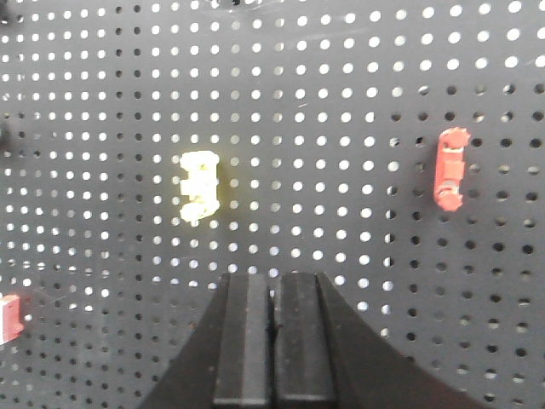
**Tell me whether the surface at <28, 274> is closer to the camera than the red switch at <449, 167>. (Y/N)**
N

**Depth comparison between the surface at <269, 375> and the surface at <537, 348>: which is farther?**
The surface at <537, 348>

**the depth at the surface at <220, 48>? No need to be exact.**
Around 308 millimetres

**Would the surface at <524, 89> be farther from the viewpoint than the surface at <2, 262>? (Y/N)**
N

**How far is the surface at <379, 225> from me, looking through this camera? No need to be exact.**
Around 284 millimetres

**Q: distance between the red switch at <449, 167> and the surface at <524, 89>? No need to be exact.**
Around 69 millimetres

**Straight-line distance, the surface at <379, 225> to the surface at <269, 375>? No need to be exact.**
Around 221 millimetres

